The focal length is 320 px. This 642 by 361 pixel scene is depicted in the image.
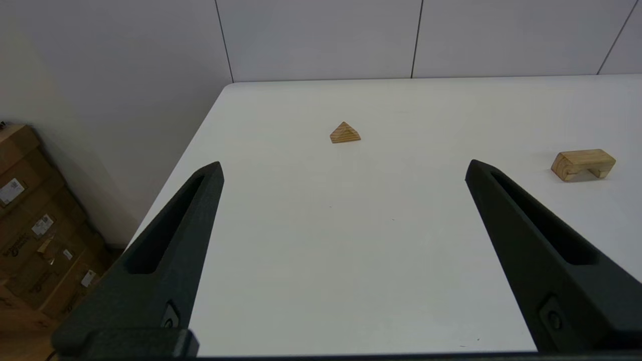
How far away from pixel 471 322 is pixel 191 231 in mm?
289

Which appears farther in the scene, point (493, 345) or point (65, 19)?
point (65, 19)

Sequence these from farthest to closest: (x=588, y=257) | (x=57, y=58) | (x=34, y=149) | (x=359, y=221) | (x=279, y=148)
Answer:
(x=34, y=149)
(x=57, y=58)
(x=279, y=148)
(x=359, y=221)
(x=588, y=257)

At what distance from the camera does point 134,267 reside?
0.077m

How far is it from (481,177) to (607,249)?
1.153ft

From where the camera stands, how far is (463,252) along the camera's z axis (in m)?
0.353

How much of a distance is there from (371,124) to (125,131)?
2.141ft

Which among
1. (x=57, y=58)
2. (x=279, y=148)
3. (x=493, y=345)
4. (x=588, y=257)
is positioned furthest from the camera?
(x=57, y=58)

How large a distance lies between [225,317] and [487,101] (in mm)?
596

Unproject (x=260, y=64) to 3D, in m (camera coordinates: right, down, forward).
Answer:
(-0.144, -0.264, 0.709)

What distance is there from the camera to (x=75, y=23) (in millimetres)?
661

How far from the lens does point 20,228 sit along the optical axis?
2.847ft

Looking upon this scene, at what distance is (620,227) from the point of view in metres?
0.374

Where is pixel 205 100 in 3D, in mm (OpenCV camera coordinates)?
(-286, -202, 767)

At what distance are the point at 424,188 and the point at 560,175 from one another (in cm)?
19.2

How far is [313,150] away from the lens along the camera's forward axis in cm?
51.2

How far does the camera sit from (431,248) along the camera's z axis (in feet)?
1.179

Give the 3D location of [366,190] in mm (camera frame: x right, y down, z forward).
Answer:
(55, 8, 435)

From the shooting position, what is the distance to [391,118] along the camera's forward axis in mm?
585

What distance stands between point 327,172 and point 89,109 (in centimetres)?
69.0

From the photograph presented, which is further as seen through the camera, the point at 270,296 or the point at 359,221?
the point at 359,221

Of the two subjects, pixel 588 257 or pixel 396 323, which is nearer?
pixel 588 257

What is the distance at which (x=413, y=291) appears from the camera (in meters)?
0.321
